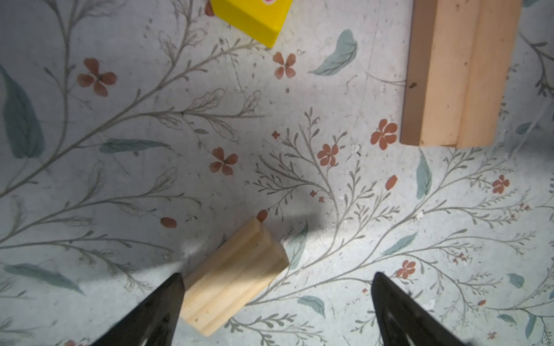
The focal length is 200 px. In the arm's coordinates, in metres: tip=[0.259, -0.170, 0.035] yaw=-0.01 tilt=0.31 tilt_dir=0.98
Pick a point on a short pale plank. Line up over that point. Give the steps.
Short pale plank: pixel (234, 275)
Spot straight below the gripper: (272, 269)
Gap right in the picture ≈ -0.020 m
Gap up in the picture ≈ -0.001 m
Picture right, in the arm's axes = (cos(yaw), sin(yaw)) = (cos(-0.01), sin(-0.01)) = (1.000, -0.010)
Picture up, in the arm's axes = (-sin(yaw), cos(yaw)) = (0.010, 1.000)
Move = gap right × picture right + gap up × picture up = -0.020 × (1.000, -0.010) + (-0.001) × (0.010, 1.000) = (-0.020, -0.001) m
Target = tip + move = (0.259, -0.170) + (-0.020, -0.001) = (0.239, -0.171) m
Distance to move = √((-0.020)² + (-0.001)²) = 0.02002 m
Already lined up (within 0.02 m)? 0.02002 ≥ 0.02, so no
